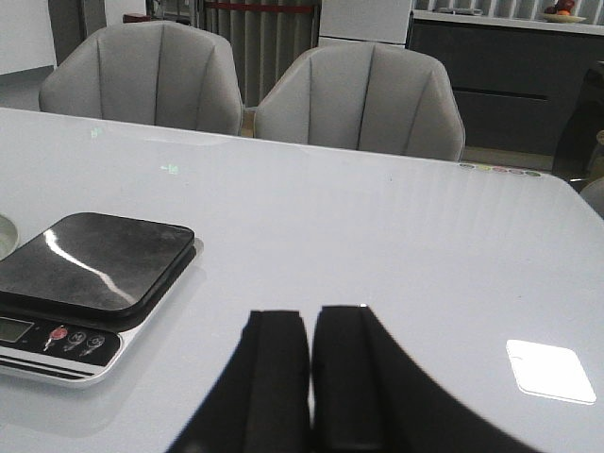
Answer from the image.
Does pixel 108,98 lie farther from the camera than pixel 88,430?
Yep.

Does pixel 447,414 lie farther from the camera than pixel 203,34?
Nope.

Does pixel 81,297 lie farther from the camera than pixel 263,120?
Nope.

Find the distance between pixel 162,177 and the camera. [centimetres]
Pixel 162,177 sits about 69.1 centimeters away.

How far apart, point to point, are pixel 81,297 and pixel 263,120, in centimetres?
Somewhere around 79.8 centimeters.

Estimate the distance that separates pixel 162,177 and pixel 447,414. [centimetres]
Looks like 66.3 centimeters.

